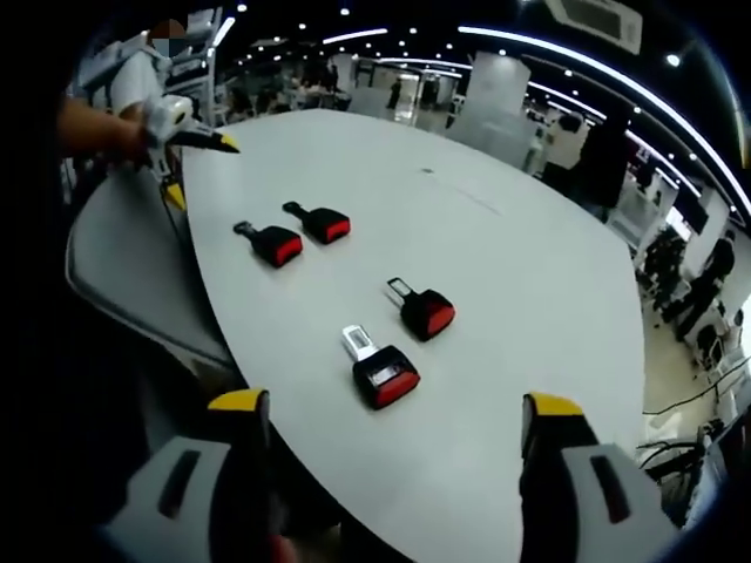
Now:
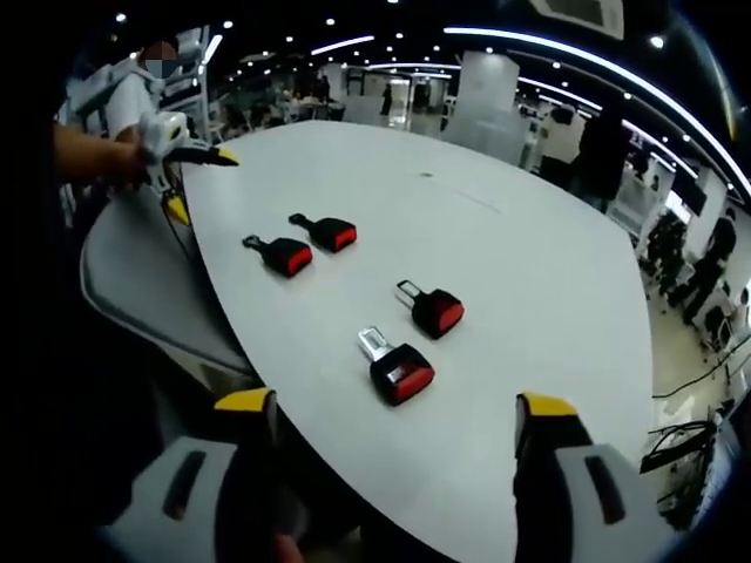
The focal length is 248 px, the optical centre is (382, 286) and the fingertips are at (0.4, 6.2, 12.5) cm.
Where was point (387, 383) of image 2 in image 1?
[369, 386]
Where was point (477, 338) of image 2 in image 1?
[465, 343]
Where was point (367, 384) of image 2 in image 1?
[349, 385]
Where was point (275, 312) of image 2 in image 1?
[260, 303]
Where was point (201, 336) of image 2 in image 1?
[183, 325]
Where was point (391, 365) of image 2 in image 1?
[375, 367]
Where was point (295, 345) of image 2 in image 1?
[278, 339]
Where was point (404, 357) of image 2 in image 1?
[389, 359]
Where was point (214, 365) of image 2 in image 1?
[196, 357]
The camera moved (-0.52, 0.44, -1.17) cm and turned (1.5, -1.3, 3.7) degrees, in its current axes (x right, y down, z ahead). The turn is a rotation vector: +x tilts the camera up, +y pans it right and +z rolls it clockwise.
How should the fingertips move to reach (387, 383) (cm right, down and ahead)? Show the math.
In image 1: (369, 386)
Lens distortion: too large to triangulate
Depth by eye: about 21.2 cm
Right of the camera: about 0.4 cm
Down from the camera: about 8.8 cm
Offset = (right, down, depth) - fingertips = (0.4, 8.8, 21.2) - (0.4, 6.2, 12.5) = (0.0, 2.6, 8.7) cm
Would the fingertips close on that exact spot? no
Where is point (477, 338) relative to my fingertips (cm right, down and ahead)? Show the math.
In image 1: (465, 343)
Lens distortion: small
With the camera's turn undone = (465, 343) rotated by (-1.5, 1.3, -3.7) degrees = (476, 345)
Disparity in y = 345 - 338 = 7 px, too small to triangulate
Depth by eye: about 27.9 cm
Right of the camera: about 11.3 cm
Down from the camera: about 6.3 cm
Offset = (right, down, depth) - fingertips = (11.3, 6.3, 27.9) - (0.4, 6.2, 12.5) = (10.9, 0.1, 15.4) cm
Would the fingertips close on that exact spot? no
